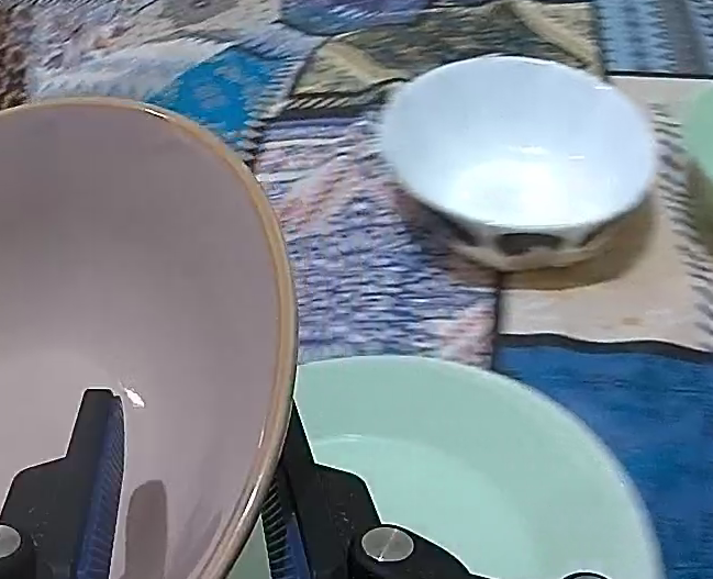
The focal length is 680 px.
Is the pink bowl seen at (22, 334) farther from the camera than the green plate seen at (472, 490), or is it the other way around?
the green plate
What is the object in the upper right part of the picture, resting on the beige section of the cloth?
It is a bowl with a white interior.
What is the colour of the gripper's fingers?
Mostly black
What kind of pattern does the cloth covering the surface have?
The cloth has a multicoloured, patchwork-like pattern of irregular sections.
